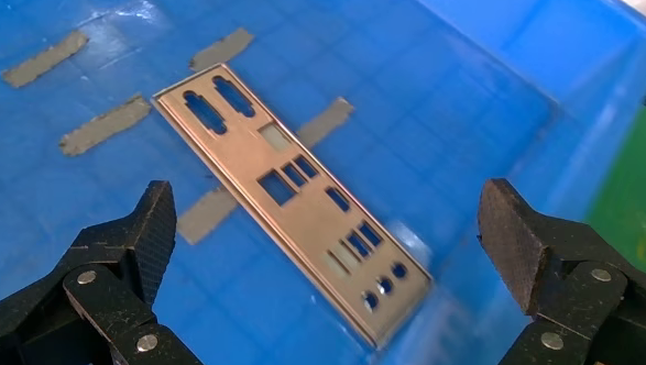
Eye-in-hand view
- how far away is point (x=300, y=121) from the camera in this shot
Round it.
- Around 25 cm
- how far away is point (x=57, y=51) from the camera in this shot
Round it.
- Around 23 cm
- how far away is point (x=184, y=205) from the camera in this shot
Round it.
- Around 21 cm
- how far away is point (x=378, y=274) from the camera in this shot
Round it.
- Around 22 cm
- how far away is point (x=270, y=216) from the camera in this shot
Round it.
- Around 21 cm
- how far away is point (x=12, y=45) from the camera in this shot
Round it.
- Around 23 cm
